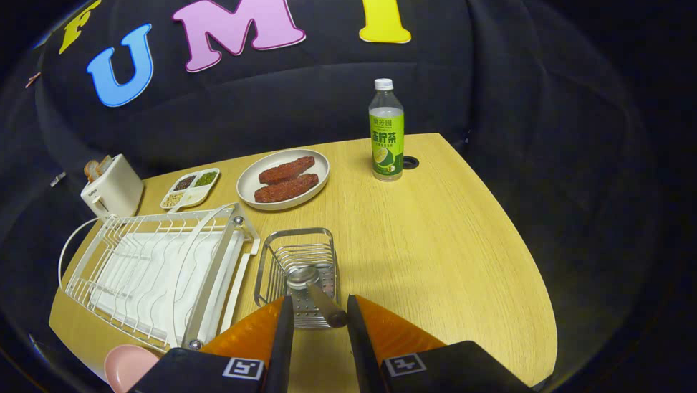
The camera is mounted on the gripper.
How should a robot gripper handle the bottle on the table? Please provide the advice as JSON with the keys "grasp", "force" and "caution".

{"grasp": "Close the fingers around the sides of the body", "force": "Gentle but secure", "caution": "Keep the bottle upright and avoid squeezing it hard"}

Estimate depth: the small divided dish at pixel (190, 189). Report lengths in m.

Roughly 0.493 m from the viewpoint.

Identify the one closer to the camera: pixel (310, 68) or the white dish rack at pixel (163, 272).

Pretty sure it's the white dish rack at pixel (163, 272).

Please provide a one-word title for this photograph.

Tabletop

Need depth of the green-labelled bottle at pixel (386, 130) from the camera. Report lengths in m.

The camera is 0.371 m from the green-labelled bottle at pixel (386, 130).

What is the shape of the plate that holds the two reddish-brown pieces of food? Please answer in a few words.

Round, with a raised rim

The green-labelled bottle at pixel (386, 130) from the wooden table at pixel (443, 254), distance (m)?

Approximately 0.236 m.

